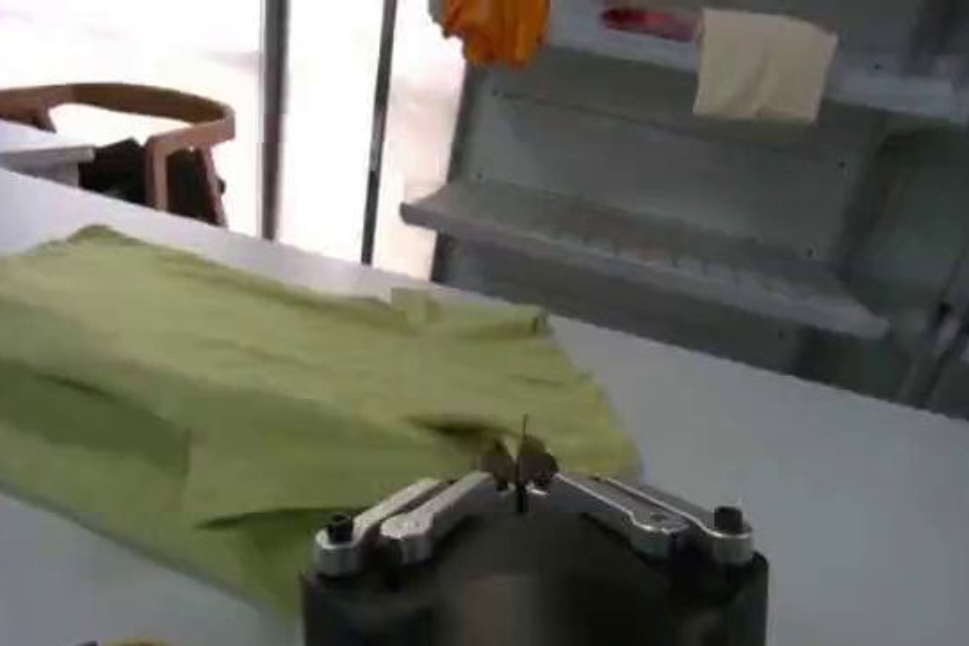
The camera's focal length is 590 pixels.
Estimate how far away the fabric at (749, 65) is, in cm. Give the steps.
Physical size: about 19.3 cm
Endpoints: (700, 61), (827, 73)
Apparent size = sqrt((827 - 700)^2 + (73 - 61)^2) = 128 px
Depth = focal length * physical size / apparent size = 590 * 19.3 / 128 = 89.0 cm
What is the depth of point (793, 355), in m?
1.376
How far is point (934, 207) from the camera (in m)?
0.968
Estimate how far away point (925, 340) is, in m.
0.899
